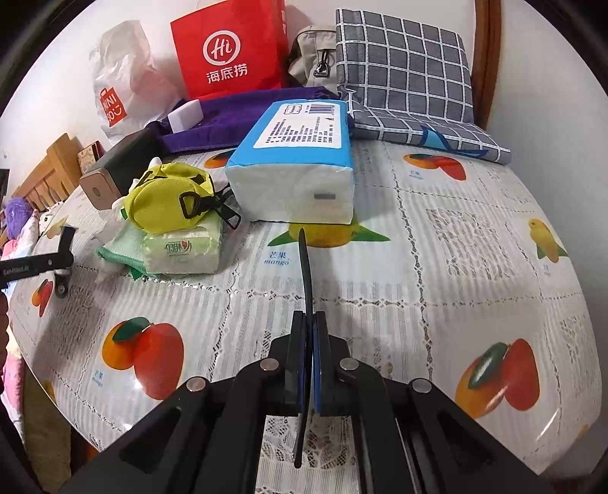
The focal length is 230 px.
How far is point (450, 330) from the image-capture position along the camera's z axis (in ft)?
0.398

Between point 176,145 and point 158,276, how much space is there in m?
0.229

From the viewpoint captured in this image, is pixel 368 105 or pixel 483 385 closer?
pixel 483 385

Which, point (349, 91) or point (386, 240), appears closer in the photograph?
point (386, 240)

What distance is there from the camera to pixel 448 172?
22.7 cm

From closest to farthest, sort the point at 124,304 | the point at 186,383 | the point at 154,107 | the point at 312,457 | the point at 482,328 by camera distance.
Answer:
the point at 186,383, the point at 312,457, the point at 482,328, the point at 124,304, the point at 154,107

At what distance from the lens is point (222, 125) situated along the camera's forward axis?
0.262 meters

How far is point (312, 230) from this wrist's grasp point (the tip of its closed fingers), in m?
0.075

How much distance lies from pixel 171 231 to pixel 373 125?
0.836 feet

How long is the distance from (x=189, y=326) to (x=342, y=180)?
139mm

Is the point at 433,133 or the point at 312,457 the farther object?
the point at 433,133

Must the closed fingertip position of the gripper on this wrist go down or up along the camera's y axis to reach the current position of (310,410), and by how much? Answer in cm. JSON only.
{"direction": "down", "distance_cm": 4.2}

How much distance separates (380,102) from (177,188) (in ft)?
1.189

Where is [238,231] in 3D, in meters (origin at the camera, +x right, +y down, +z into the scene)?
(-0.057, -0.021, 0.181)

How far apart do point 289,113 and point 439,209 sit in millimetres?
170

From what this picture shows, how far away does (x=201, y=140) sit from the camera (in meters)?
0.273

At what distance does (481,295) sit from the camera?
0.133 m

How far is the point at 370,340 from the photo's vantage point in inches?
4.90

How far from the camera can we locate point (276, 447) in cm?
9.1

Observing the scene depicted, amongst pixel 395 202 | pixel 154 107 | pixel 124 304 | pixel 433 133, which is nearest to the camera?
pixel 124 304

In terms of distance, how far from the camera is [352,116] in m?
0.265

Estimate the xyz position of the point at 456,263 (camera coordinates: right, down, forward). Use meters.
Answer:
(0.110, 0.004, 0.151)

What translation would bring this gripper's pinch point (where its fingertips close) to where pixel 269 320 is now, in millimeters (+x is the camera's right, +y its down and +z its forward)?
(-25, 1, 7)

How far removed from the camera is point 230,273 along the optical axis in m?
0.158

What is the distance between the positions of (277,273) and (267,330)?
0.040 m

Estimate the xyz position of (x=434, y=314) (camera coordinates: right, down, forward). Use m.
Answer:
(0.079, 0.035, 0.129)

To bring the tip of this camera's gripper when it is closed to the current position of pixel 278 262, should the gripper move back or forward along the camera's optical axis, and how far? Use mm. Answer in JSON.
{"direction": "forward", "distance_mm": 31}
